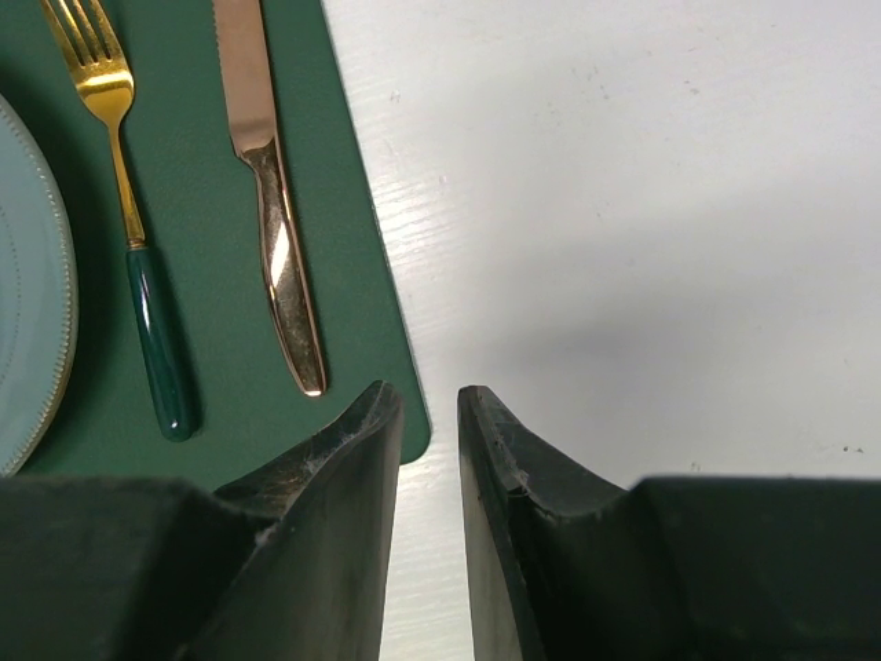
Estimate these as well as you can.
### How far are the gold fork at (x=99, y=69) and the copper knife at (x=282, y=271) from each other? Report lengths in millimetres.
~107mm

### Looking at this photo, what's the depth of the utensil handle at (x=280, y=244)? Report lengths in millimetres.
The depth is 216mm.

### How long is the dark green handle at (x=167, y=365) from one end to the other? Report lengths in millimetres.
About 81mm, I think.

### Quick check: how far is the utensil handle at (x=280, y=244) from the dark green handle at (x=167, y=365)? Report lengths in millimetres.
That's roughly 69mm.

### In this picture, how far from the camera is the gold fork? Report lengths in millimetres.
Roughly 212mm.

